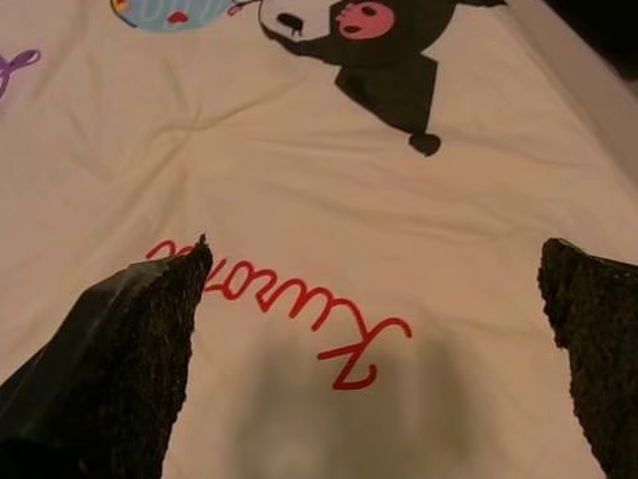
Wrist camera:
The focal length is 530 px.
Estimate the distance between the camera and point column 49, row 236.
=> Approximately 11.2 inches.
Determine whether point column 480, row 322 is positioned at a distance of less than 21 inches from the camera. Answer yes or no.
=> yes
Depth of point column 119, row 43 minus depth of point column 305, row 235?
=> by 2.7 inches
I want to know how far point column 396, row 470 is from the camera.
=> About 9.0 inches from the camera.
